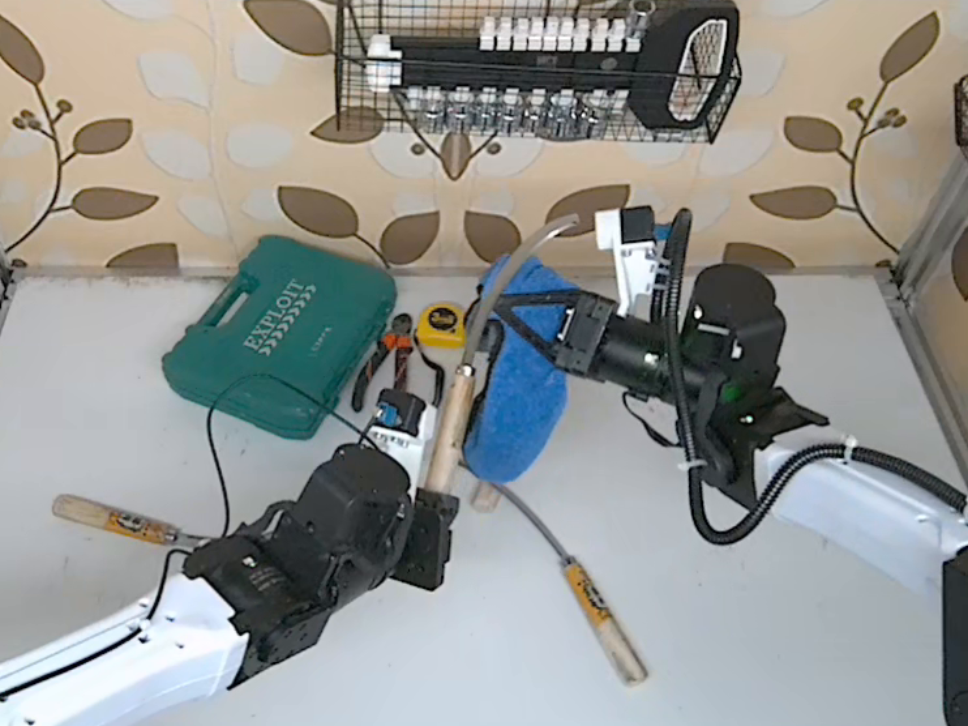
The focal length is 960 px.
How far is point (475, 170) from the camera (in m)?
1.147
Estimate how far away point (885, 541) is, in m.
0.566
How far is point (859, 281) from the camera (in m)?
1.230
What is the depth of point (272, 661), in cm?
59.6
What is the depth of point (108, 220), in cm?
120.4
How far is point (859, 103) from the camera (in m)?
1.072
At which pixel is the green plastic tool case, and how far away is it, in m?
(286, 344), 1.091 m
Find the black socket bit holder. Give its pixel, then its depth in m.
(668, 67), 0.853 m
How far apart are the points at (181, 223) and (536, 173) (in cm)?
44.5
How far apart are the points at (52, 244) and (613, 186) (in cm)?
71.6
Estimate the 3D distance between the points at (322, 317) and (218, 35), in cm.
32.8
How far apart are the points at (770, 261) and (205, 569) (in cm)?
93.0
